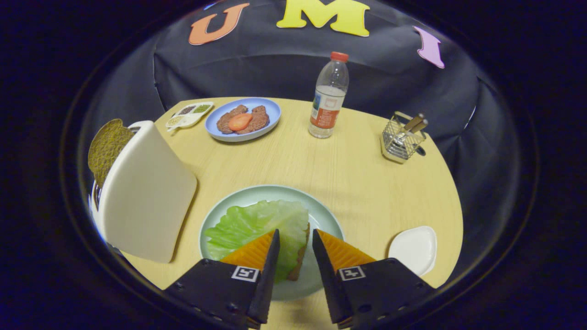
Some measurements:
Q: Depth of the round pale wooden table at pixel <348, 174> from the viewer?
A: 11 in
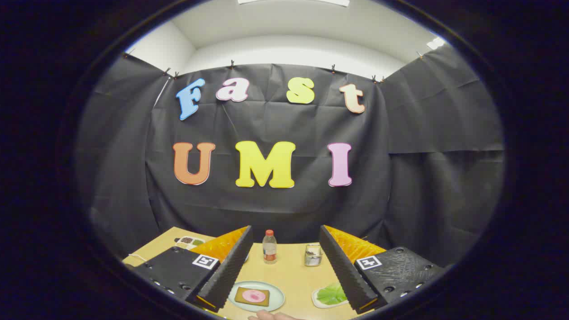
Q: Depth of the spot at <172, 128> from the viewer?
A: 31 in
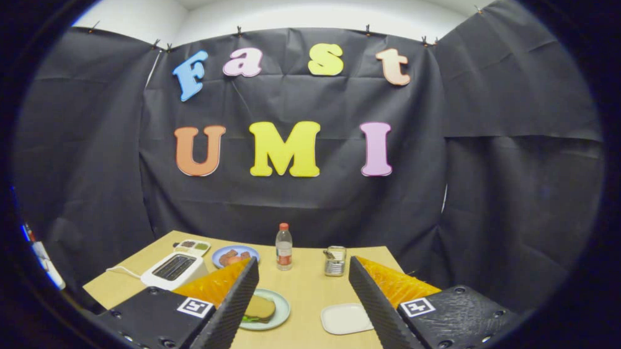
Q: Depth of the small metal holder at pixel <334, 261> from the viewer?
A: 27 in
